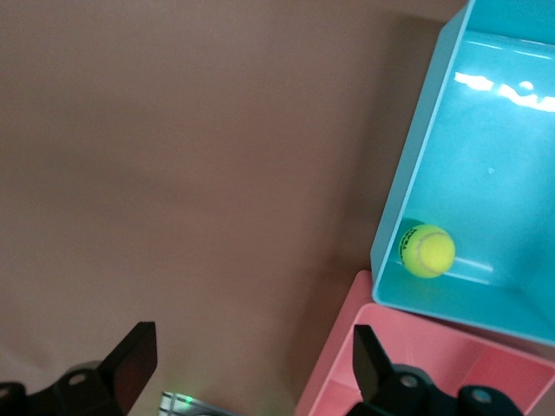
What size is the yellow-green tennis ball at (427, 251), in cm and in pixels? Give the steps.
Physical size ~ 6.6 cm
Opposite edges: (399, 251), (455, 251)
Apparent size = 455 - 399 = 56 px
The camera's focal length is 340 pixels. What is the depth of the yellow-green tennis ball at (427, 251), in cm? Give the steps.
Depth = focal length * physical size / apparent size = 340 * 6.6 / 56 = 40.1 cm
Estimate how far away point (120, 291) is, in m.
0.53
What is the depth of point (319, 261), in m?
0.48
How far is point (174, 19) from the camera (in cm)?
39.3
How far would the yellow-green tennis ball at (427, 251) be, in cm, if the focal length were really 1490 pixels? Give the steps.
Depth = focal length * physical size / apparent size = 1490 * 6.6 / 56 = 175.6 cm
